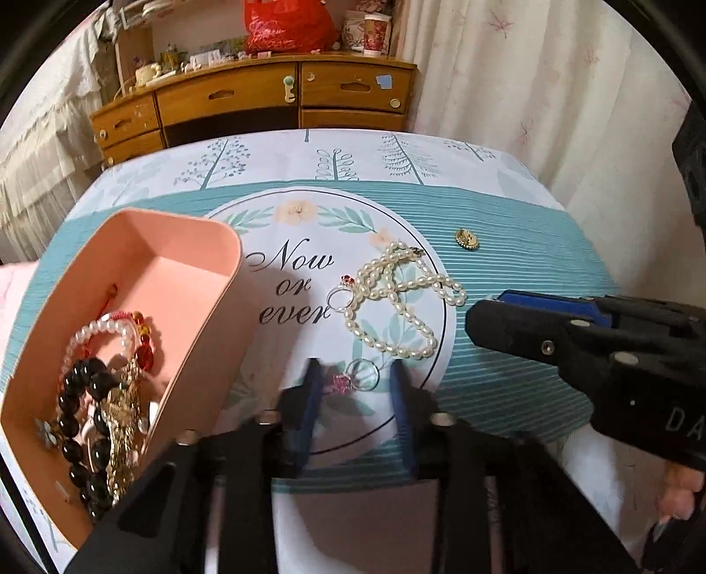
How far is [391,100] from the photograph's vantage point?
66.6cm

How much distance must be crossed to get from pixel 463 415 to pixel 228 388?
0.118 metres

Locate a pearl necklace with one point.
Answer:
(398, 300)

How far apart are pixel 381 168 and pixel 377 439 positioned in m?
0.236

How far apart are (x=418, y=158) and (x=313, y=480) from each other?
303mm

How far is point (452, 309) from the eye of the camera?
15.6 cm

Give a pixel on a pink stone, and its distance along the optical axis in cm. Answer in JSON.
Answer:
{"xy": [353, 378], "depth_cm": 12.9}

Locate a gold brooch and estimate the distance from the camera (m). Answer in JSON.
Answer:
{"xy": [467, 239], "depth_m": 0.187}

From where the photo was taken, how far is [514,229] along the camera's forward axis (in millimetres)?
212

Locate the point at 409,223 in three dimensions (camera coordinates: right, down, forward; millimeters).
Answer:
(44, -58, 198)

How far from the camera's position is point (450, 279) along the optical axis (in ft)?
0.535

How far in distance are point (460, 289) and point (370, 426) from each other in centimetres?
9.9

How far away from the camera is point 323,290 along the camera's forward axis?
157mm

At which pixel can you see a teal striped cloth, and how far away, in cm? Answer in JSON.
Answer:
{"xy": [508, 248], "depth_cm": 19.5}

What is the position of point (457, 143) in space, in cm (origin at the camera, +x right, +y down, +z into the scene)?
(15.1, -22.1, 31.7)

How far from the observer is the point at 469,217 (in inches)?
8.31

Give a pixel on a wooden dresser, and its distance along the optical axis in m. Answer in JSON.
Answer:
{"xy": [264, 97], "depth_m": 0.625}

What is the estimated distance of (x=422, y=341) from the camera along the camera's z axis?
5.61 inches

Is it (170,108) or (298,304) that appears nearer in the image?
(298,304)

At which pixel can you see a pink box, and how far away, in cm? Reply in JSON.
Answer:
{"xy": [132, 283], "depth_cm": 14.6}

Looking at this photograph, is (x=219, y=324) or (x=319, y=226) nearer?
(x=219, y=324)

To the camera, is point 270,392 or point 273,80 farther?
point 273,80

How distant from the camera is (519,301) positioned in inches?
4.27
